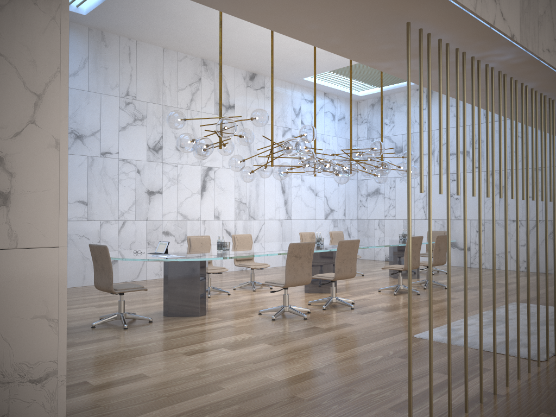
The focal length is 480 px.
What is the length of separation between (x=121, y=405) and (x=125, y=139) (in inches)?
287

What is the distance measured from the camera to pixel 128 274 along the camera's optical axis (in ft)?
32.2

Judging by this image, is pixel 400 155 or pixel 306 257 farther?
pixel 400 155

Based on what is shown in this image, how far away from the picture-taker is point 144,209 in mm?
10087

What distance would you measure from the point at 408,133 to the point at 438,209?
11.2 meters

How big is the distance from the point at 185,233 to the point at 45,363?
9789 mm

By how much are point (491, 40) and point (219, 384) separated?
3.20 m

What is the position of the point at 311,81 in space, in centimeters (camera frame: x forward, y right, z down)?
(1307, 92, -344)

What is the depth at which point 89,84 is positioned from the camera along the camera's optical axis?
9.31 meters

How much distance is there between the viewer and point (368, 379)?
3913 mm

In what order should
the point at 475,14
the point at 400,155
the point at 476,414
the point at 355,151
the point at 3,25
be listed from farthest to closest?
1. the point at 400,155
2. the point at 355,151
3. the point at 476,414
4. the point at 475,14
5. the point at 3,25

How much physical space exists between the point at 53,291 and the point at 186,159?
990 cm

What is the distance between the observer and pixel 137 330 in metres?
5.59

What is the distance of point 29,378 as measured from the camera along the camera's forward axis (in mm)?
1097

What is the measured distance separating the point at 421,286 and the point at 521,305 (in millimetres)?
2194

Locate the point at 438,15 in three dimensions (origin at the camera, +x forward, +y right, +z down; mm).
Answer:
(2815, 938, -1128)

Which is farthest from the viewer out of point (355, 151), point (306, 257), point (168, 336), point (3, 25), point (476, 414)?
point (355, 151)

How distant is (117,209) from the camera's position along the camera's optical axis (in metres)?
9.67

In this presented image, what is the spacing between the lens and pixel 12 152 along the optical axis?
1.08m

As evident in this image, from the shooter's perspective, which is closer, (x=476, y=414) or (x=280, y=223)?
(x=476, y=414)

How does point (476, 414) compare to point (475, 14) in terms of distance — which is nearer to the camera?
point (475, 14)

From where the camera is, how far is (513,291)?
852 centimetres

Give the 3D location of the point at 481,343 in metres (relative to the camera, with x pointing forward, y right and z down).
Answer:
(3.42, 1.44, 0.96)
